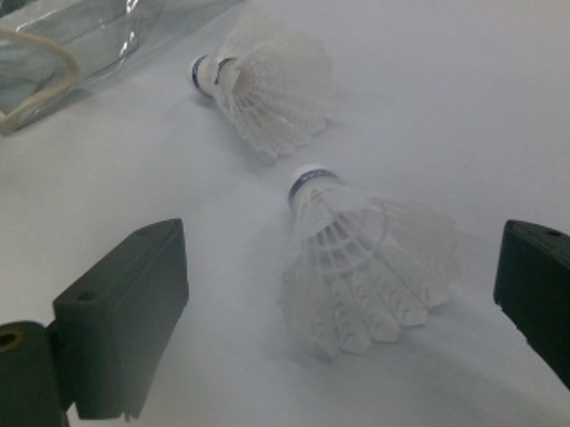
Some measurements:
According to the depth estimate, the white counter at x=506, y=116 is 8.0 inches from the camera.
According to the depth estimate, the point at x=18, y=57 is 12.8 inches from the camera.
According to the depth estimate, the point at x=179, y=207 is 8.1 inches from the camera.
